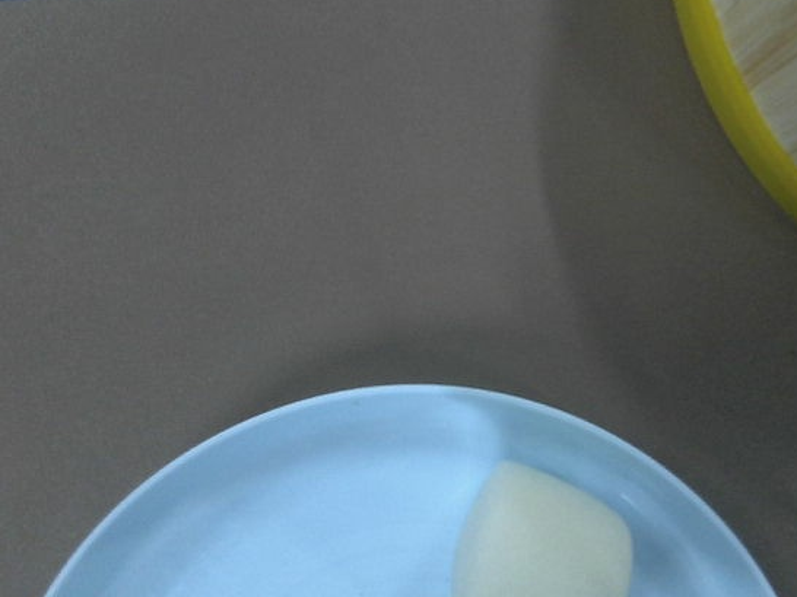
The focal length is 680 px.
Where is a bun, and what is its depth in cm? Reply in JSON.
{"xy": [543, 551], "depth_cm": 13.3}
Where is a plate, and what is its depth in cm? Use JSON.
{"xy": [294, 514], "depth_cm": 16.4}
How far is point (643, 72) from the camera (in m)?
0.176
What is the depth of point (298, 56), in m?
0.174
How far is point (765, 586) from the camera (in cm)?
14.9
